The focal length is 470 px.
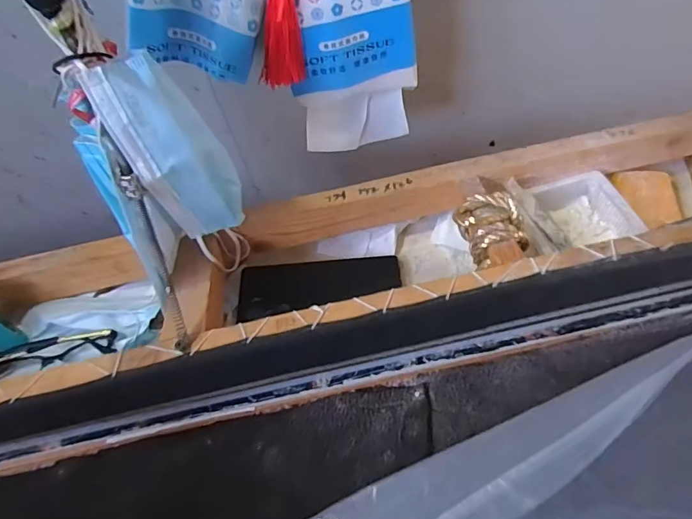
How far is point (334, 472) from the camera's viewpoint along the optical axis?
38.3 cm

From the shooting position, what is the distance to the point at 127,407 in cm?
38.8

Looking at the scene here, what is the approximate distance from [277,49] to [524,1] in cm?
33.7

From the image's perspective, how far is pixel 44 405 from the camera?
0.367 meters

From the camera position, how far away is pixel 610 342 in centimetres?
41.0

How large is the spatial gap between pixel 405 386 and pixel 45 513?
313 mm

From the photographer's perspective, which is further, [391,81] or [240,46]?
[391,81]

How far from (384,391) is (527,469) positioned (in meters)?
0.124

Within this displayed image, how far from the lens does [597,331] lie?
0.418m

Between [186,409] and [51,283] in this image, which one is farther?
[51,283]

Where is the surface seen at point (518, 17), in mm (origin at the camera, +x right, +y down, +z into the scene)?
(213, -298, 555)

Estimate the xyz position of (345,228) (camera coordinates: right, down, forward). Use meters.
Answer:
(0.000, -0.033, 0.487)

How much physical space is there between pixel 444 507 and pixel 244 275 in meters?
0.273

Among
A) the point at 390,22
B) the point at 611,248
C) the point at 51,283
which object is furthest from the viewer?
the point at 51,283

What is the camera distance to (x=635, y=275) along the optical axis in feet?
1.183

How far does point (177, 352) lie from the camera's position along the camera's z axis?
36.5 centimetres

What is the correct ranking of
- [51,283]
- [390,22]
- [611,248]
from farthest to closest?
[51,283], [390,22], [611,248]

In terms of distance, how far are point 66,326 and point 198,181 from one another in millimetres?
219

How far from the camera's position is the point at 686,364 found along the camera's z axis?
1.239ft

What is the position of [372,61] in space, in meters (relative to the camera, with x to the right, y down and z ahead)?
(0.025, -0.183, 0.422)

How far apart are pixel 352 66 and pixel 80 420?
375 millimetres

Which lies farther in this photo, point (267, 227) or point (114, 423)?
point (267, 227)

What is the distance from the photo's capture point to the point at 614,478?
1.133 ft
